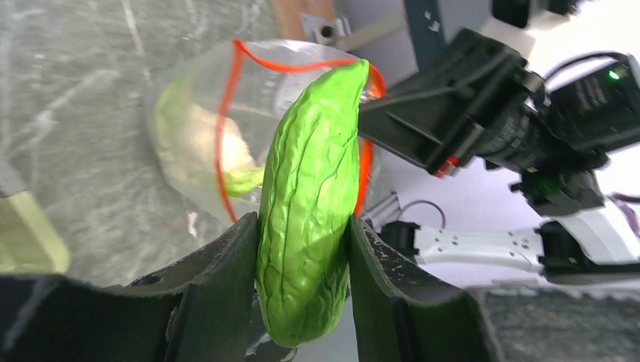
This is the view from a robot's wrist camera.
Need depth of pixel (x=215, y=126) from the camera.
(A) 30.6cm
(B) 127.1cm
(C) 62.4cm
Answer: (A)
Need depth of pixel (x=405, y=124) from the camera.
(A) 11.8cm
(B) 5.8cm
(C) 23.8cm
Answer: (C)
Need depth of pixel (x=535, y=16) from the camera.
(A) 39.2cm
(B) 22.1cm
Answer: (B)
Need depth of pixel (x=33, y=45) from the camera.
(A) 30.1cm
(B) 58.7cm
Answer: (A)
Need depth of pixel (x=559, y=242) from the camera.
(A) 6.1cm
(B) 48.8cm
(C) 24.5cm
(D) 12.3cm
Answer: (B)
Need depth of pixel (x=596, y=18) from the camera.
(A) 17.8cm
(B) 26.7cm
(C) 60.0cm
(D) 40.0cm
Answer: (C)
